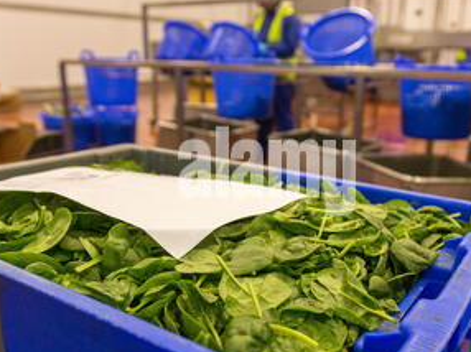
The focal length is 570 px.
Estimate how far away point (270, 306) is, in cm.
95.8
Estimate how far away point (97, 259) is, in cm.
105.5
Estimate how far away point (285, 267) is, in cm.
106.4
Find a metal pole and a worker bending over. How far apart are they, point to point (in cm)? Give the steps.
Metal pole: at (66, 109), depth ≈ 322.8 cm
Worker bending over: at (285, 50), depth ≈ 442.8 cm
Gap across the image ≈ 142.7 cm
Depth gap = 442.8 − 322.8 = 120.0 cm
Straight-line distance = √(gap across the image² + depth gap²) = √(142.7² + 120.0²) = 186.4 cm
